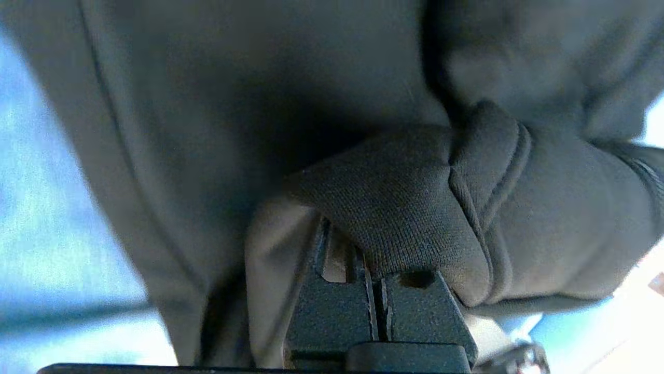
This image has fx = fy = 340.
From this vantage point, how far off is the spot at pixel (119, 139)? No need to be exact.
I'd say 15 cm.
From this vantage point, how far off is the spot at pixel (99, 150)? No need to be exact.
I'd say 15 cm.
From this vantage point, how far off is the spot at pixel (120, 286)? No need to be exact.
I'd say 20 cm.
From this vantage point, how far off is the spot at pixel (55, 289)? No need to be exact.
I'd say 19 cm.
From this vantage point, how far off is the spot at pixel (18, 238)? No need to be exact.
I'd say 16 cm.
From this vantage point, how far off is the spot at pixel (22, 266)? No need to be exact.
I'd say 17 cm.
